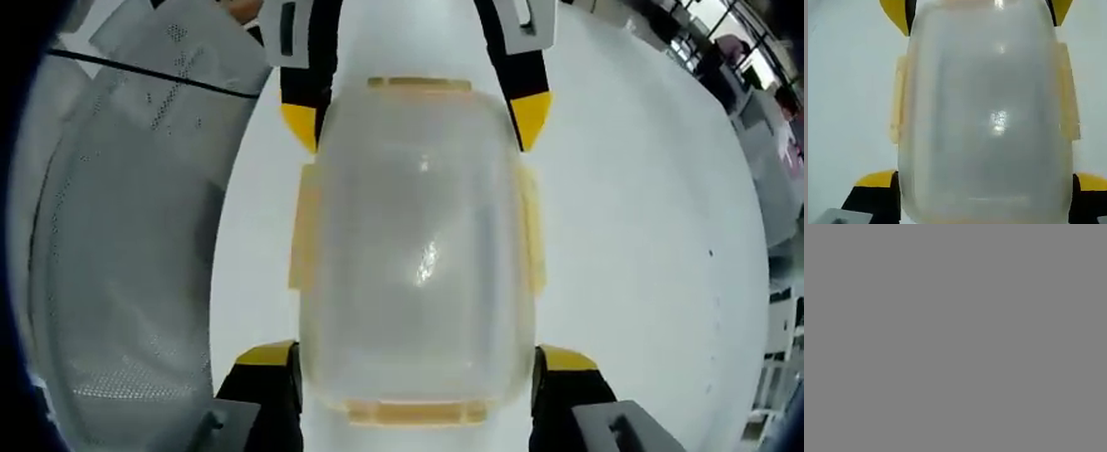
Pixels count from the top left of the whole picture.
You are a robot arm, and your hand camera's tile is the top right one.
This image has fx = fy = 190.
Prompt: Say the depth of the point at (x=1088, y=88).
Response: 152 mm

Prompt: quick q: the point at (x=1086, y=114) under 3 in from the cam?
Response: No

